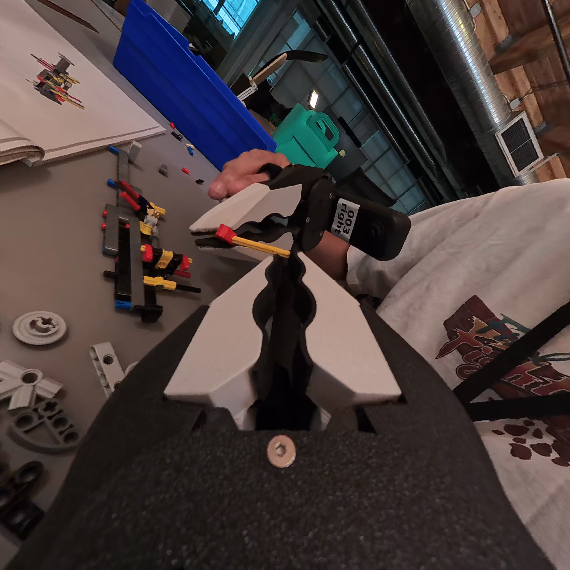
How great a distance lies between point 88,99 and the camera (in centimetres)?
27.6

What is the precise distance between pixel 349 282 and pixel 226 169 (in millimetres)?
314

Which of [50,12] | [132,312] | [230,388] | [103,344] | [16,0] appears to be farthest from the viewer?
[50,12]

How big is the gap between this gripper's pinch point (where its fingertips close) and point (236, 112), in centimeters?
39.5

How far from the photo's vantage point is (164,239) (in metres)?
0.233

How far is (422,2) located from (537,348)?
403.1cm

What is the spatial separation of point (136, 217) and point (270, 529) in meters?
0.235

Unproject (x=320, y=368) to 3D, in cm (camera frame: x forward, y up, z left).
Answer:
(7.1, -2.5, -1.1)

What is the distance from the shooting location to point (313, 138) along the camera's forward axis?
1243mm

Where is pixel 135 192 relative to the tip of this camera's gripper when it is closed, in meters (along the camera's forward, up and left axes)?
(0.060, 0.067, 0.133)

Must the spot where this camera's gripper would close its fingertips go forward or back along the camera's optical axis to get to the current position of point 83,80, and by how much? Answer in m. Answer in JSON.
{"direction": "forward", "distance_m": 0.141}

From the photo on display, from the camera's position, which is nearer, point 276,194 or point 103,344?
point 103,344

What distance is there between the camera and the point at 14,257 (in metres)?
0.132

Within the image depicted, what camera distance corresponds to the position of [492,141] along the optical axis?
10.156 feet

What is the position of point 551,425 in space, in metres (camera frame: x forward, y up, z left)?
(0.185, -0.109, -0.205)

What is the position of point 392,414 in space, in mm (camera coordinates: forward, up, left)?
(60, -33, -27)

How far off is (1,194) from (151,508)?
0.679ft

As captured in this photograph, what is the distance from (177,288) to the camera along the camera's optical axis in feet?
0.642

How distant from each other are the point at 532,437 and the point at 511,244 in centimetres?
20.2

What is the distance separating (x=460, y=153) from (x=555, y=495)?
5899mm

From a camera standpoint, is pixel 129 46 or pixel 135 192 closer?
pixel 135 192

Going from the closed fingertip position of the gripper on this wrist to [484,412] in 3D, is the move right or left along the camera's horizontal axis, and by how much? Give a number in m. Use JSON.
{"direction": "right", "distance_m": 0.173}

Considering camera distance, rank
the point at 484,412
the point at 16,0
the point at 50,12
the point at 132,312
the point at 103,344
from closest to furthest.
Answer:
the point at 103,344 → the point at 132,312 → the point at 484,412 → the point at 16,0 → the point at 50,12

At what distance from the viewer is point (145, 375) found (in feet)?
0.226

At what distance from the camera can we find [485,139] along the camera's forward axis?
3155mm

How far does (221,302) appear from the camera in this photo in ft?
0.320
